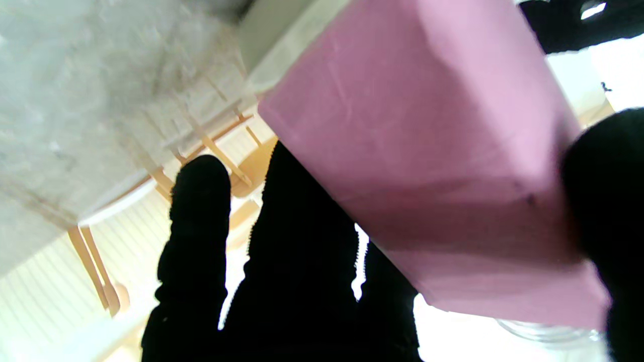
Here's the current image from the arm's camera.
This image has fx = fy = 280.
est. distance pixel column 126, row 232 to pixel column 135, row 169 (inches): 4.8
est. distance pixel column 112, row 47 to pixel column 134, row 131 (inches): 5.1
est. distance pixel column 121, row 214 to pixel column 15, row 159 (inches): 11.3
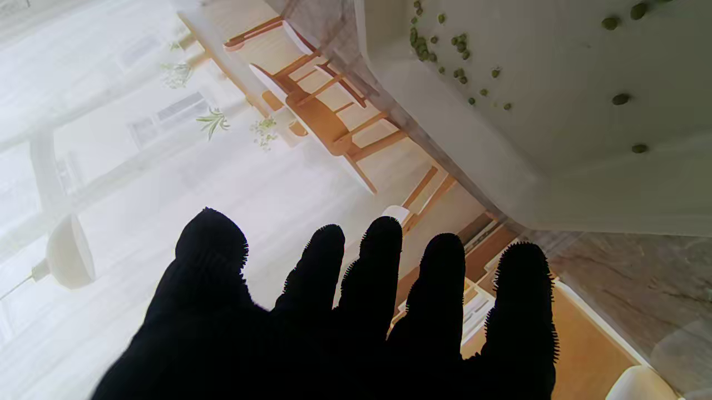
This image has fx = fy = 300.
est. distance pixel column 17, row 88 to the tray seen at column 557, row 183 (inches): 40.5
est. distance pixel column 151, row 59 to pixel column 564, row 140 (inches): 31.7
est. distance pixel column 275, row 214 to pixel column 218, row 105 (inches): 10.8
